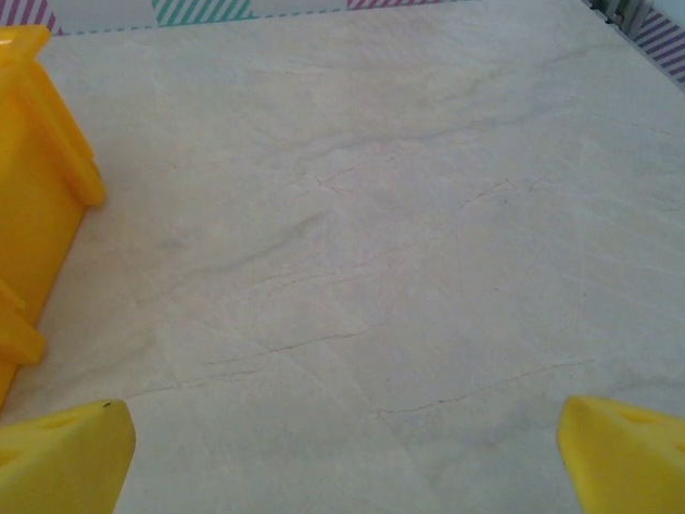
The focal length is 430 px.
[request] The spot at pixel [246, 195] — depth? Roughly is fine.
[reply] 23 cm
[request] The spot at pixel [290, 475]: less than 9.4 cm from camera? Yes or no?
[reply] no
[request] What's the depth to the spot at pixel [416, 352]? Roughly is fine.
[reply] 17 cm
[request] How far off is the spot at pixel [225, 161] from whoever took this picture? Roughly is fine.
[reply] 25 cm
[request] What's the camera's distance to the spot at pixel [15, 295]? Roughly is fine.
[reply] 16 cm
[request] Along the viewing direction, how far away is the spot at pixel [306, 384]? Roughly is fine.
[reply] 16 cm
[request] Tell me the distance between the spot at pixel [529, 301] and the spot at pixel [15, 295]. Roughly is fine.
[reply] 20 cm
